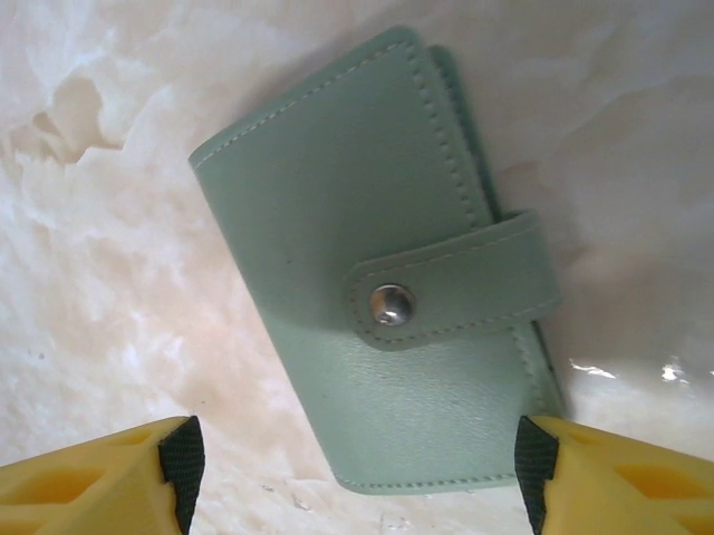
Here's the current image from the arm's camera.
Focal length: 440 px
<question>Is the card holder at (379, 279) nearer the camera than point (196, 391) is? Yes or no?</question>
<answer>Yes</answer>
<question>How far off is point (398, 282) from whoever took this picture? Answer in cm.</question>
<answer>Its depth is about 10.2 centimetres.</answer>
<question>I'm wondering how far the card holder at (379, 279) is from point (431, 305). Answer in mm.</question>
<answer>I get 13 millimetres.</answer>
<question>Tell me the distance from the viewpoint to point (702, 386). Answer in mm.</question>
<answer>About 101 millimetres.</answer>
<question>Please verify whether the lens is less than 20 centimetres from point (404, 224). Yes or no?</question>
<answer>Yes</answer>
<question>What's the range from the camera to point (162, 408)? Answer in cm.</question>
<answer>It's about 19.1 centimetres away.</answer>
